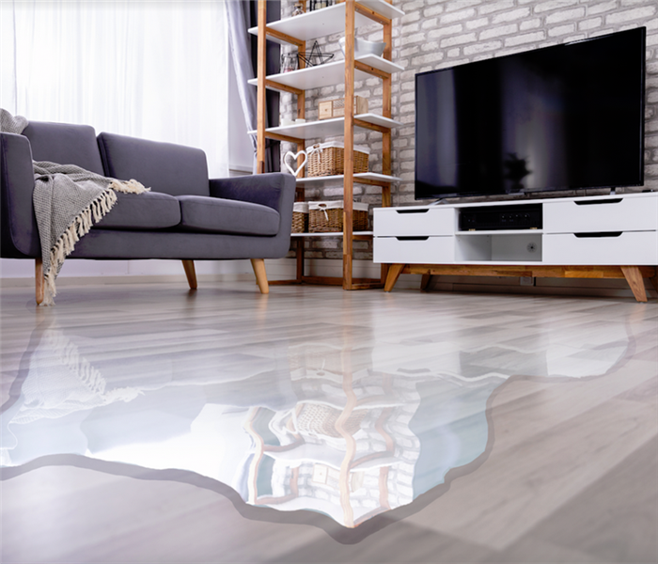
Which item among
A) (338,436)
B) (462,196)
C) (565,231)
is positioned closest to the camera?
(338,436)

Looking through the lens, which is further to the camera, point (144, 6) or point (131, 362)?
point (144, 6)

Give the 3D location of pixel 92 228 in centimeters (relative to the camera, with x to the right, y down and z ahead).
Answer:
(-94, -21, 241)

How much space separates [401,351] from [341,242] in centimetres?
303

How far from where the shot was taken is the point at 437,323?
71.2 inches

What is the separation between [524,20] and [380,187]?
1336 mm

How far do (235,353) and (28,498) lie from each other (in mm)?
733

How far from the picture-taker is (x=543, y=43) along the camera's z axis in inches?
137

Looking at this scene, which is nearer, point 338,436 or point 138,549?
point 138,549

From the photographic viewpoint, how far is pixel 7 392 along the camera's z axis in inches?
34.7

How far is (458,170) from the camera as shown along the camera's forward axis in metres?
3.45

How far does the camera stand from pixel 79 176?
254cm

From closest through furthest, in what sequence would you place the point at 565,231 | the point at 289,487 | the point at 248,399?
the point at 289,487, the point at 248,399, the point at 565,231

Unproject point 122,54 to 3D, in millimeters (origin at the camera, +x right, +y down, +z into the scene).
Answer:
(-1334, -1474, 3926)

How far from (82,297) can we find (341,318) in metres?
1.42

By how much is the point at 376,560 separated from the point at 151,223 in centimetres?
235

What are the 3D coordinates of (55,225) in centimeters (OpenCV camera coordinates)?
(-102, -21, 227)

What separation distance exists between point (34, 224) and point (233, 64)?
2.78 meters

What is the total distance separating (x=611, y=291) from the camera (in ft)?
10.6

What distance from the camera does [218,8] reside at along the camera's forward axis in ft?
14.6

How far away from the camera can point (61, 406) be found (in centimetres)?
81

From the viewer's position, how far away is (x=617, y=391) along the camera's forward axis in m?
0.90

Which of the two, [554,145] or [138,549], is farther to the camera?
[554,145]
